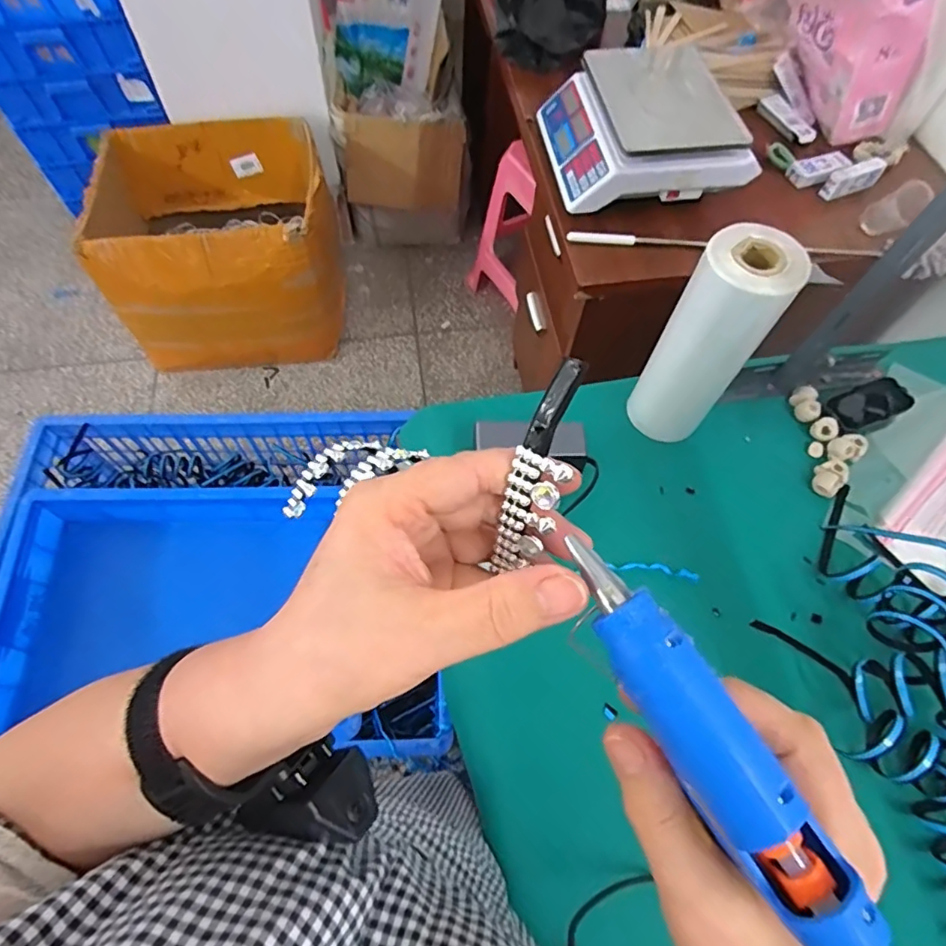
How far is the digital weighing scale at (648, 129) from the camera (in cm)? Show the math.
Opposite edges: (540, 135), (752, 135)
Real size ~ 34.7 cm
Size in the image = 752 - 540 = 212 px
Focal length ~ 560 px
Depth = focal length * real size / size in the image = 560 * 34.7 / 212 = 91.7 cm
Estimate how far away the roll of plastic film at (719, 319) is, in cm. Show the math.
Opposite edges: (782, 230), (633, 426)
Real size ~ 26.9 cm
Size in the image = sqrt((782 - 633)**2 + (426 - 230)**2) = 246 px
Depth = focal length * real size / size in the image = 560 * 26.9 / 246 = 61.2 cm
